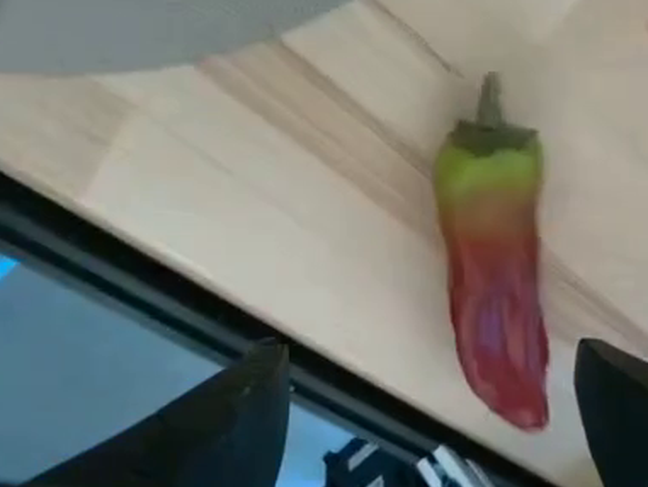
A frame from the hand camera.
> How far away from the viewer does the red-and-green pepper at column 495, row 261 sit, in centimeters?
I'd say 17.1 cm.
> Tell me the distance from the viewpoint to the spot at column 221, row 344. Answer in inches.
Around 8.9 in.
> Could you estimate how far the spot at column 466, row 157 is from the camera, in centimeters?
Somewhere near 15.7 cm.
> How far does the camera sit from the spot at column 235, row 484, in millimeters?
72 mm or so.
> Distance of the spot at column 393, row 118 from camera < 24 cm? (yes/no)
yes
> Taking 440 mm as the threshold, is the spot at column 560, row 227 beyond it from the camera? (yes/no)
no
